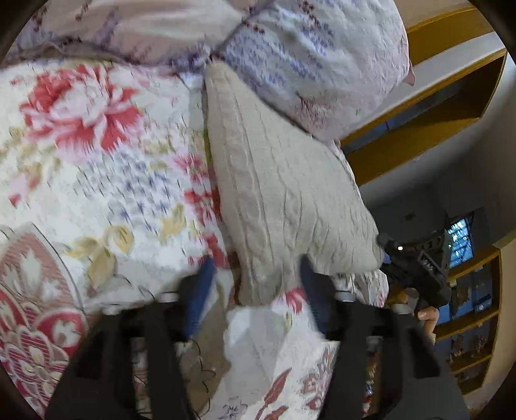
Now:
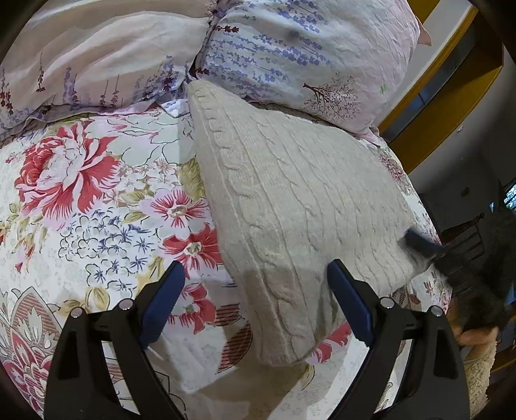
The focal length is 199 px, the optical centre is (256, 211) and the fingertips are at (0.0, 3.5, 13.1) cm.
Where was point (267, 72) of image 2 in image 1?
[271, 74]
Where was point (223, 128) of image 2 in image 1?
[231, 111]
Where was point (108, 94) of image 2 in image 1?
[140, 48]
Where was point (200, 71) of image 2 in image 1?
[217, 56]
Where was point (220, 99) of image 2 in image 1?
[233, 85]
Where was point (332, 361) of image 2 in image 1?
[302, 315]
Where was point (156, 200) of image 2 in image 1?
[177, 156]
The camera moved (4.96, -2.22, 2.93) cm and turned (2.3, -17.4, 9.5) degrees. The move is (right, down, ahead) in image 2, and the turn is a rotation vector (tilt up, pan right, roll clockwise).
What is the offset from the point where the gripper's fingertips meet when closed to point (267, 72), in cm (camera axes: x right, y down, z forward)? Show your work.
Same point in image 1: (271, 74)
Lens distortion: too large to triangulate
Depth by eye ≈ 21.5 cm
Right of the camera ≈ 1.3 cm
Down from the camera ≈ -18.2 cm
From the fingertips = (right, down, depth) - fingertips = (1.3, -18.2, 21.5) - (0.0, 3.5, 13.1) = (1.3, -21.7, 8.4) cm
Would closing now pinch that exact spot? no
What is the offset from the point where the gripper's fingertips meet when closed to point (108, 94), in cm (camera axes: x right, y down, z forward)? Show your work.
Same point in image 1: (140, 48)
Lens distortion: large, but it has little effect on this depth
Without the rotation = (140, 48) rotated by (-2.3, 17.4, -9.5) degrees = (193, 94)
Parallax in x = 193 - 108 = 85 px
Pixels from centre = 193 - 256 = -63 px
Depth = (focal length * move right - pixels from centre * move ahead) / parallax = (199 * 4.96 - (-63) * 2.93) / 85 = (987.04 - (-184.59)) / 85 = 1171.63 / 85 = 13.8 cm
Right of the camera ≈ -15.8 cm
Down from the camera ≈ -12.4 cm
From the fingertips = (right, down, depth) - fingertips = (-15.8, -12.4, 13.8) - (0.0, 3.5, 13.1) = (-15.8, -15.9, 0.7) cm
Would closing now pinch that exact spot? no
